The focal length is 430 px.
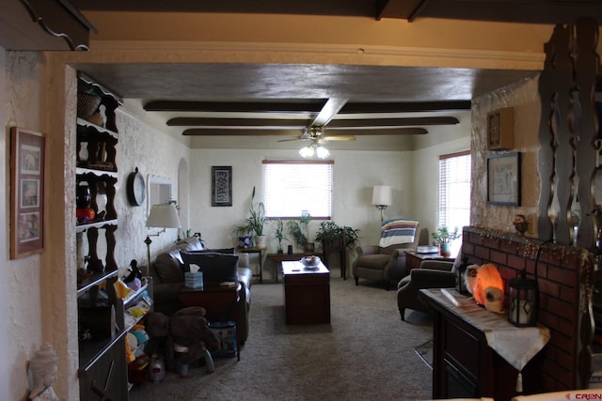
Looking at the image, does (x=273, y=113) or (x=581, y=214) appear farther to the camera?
(x=273, y=113)

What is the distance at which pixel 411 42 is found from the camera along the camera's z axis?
2057mm

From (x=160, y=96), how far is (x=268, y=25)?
3.20 feet

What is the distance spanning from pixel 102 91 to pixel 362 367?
2.75 metres

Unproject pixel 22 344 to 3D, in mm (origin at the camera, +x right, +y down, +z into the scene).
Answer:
(-1188, 613, 1842)

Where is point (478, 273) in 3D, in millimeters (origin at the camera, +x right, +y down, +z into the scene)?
(996, 412, 2430)

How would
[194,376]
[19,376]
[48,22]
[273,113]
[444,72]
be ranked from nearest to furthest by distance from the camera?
1. [48,22]
2. [19,376]
3. [444,72]
4. [194,376]
5. [273,113]

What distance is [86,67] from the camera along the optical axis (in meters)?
2.02

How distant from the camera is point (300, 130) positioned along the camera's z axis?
625cm

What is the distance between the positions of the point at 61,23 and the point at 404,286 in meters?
3.99

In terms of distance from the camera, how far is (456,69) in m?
2.11

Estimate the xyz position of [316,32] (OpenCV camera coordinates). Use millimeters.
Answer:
(73, -789, 2025)

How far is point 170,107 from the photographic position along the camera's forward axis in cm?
431

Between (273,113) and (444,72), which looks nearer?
(444,72)

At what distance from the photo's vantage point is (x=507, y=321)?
2.14m

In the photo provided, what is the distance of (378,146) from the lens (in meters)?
7.18

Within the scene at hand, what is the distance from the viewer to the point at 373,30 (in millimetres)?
2045

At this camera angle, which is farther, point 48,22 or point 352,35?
point 352,35

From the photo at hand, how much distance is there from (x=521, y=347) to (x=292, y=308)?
2798 mm

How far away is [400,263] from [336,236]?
1145 millimetres

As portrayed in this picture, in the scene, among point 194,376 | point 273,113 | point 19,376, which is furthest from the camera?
point 273,113

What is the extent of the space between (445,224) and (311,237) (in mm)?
2095

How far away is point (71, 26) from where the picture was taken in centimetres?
151
